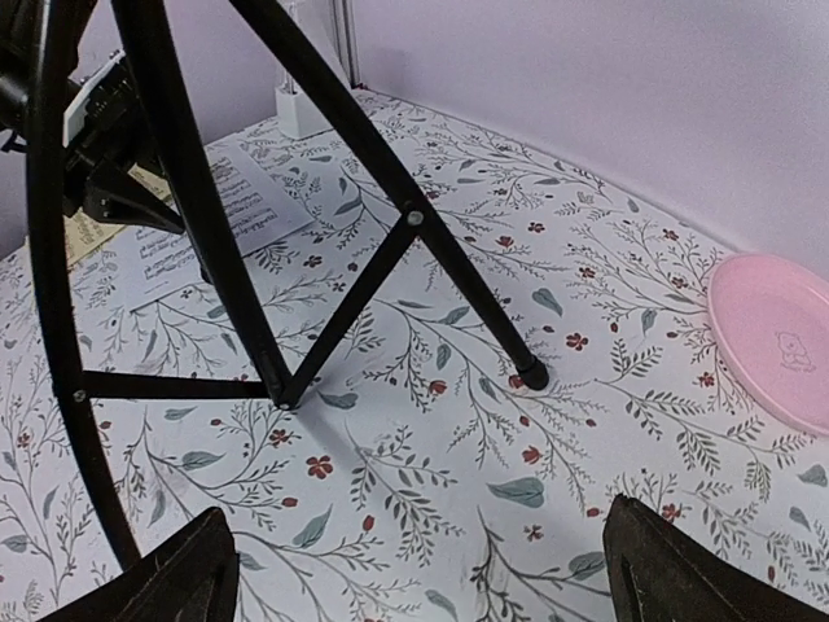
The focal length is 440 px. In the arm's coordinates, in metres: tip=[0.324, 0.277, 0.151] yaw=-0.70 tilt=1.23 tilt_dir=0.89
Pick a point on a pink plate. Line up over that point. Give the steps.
Pink plate: at (767, 301)
Spot straight below the gripper: (433, 606)
Gap right in the image ~ 0.319 m
Gap up in the image ~ 0.199 m
Image right, in the arm's axes = (cos(yaw), sin(yaw)) = (cos(-0.70), sin(-0.70)) = (0.765, -0.644)
Image up, in the arm's axes = (-sin(yaw), cos(yaw)) = (0.644, 0.765)
Move = gap right * image right + gap up * image up = 0.319 * (0.765, -0.644) + 0.199 * (0.644, 0.765) = (0.372, -0.053) m
Target = tip + move = (0.324, 0.277) + (0.372, -0.053) = (0.696, 0.224) m
Length of the move = sqrt(0.372**2 + (-0.053)**2) = 0.376 m
Already lined up (within 0.02 m)? 0.376 >= 0.02, so no
